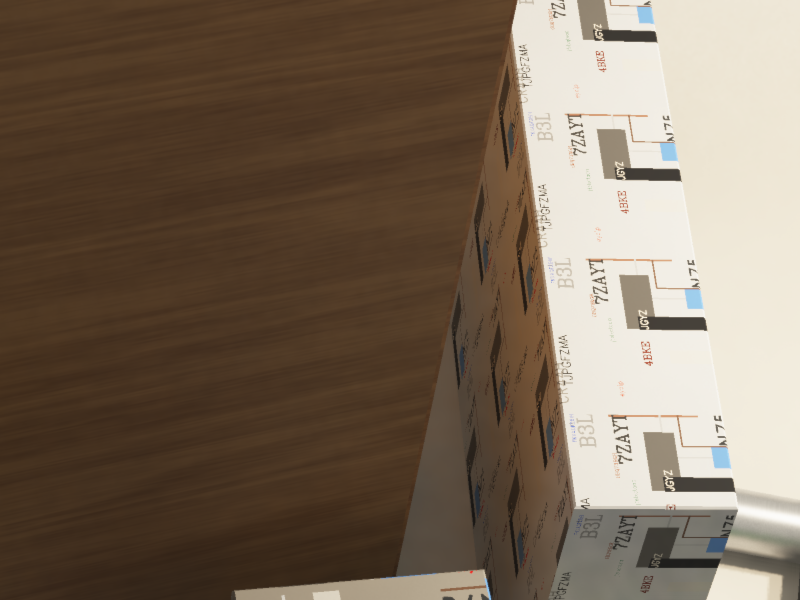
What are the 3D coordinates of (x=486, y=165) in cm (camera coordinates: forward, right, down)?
(129.6, 3.6, -5.6)

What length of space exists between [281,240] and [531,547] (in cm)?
25.1

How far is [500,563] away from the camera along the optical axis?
49.25 inches

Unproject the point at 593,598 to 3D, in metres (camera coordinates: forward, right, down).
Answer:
(1.152, 0.071, 0.109)

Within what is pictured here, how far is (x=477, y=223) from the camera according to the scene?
131.7 cm

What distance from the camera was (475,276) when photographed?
132.0 centimetres

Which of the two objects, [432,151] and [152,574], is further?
[152,574]

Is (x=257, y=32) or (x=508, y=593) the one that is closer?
(x=257, y=32)

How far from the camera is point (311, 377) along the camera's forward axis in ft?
3.419

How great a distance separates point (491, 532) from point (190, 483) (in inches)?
9.22

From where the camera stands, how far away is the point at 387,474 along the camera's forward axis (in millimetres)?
1106

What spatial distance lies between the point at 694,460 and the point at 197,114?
0.287m

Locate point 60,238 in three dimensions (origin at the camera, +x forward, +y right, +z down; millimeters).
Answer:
(939, -102, -18)

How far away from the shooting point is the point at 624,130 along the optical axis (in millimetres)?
1218

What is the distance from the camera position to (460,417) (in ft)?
4.447

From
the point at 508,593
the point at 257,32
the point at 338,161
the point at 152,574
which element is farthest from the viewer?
the point at 508,593

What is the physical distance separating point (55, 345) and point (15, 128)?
10.8 cm

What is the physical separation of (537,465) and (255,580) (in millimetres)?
119

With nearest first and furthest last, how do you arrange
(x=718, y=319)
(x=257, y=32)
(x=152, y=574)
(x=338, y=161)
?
(x=257, y=32) → (x=338, y=161) → (x=152, y=574) → (x=718, y=319)

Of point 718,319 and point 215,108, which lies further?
point 718,319

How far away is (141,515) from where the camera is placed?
107.3 cm

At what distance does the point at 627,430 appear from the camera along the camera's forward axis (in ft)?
3.700

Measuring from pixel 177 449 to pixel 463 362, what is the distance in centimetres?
31.7
